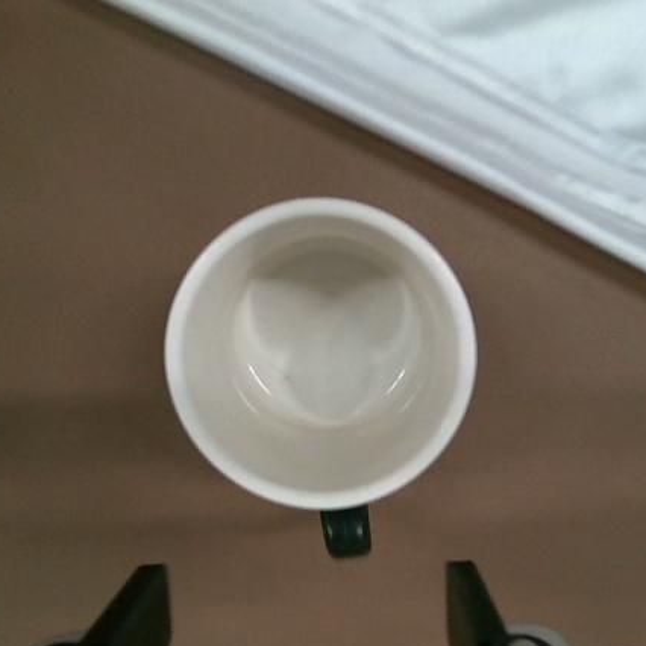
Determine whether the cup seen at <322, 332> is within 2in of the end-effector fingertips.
Nope
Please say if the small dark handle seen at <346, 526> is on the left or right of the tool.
right
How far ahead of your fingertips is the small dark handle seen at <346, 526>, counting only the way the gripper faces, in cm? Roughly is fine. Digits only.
8
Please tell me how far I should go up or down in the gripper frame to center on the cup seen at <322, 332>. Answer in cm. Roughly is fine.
6 up
